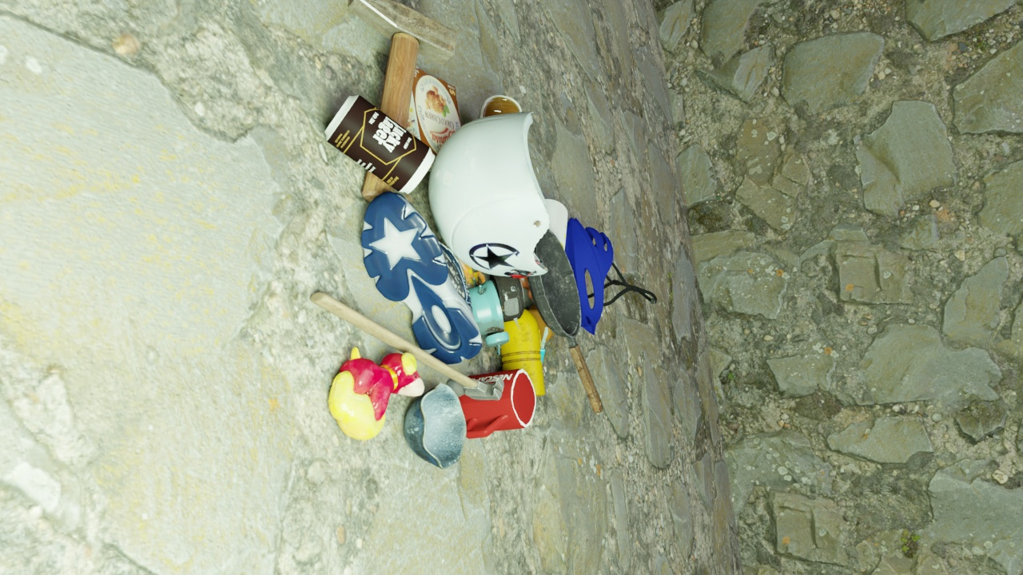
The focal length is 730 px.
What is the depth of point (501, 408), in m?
1.064
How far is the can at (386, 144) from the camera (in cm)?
93.4
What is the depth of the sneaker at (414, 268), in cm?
102.7
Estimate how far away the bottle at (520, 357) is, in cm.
126.2
